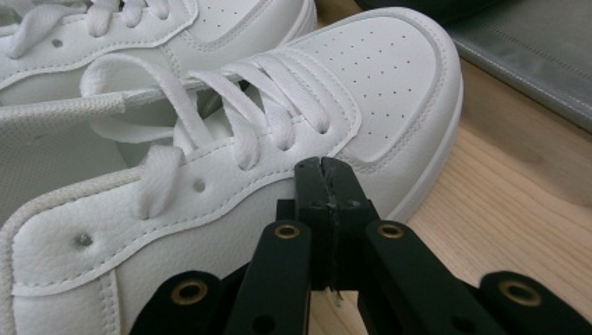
Say which is more distant from the camera: pixel (x=231, y=204) or the shoe seen at (x=391, y=77). Answer: shoe seen at (x=391, y=77)
Say which is more distant from the camera: pixel (x=320, y=133) or pixel (x=447, y=120). Answer: pixel (x=447, y=120)
Say which is more distant from the camera: pixel (x=34, y=253) or pixel (x=531, y=102). Answer: pixel (x=531, y=102)
Say which is more distant from the camera: pixel (x=358, y=134) or pixel (x=284, y=177). Answer: pixel (x=358, y=134)
Estimate the real-world distance between the shoe seen at (x=391, y=77) and pixel (x=284, y=177). I need it in centimeters. Digits only. Answer: 7.7
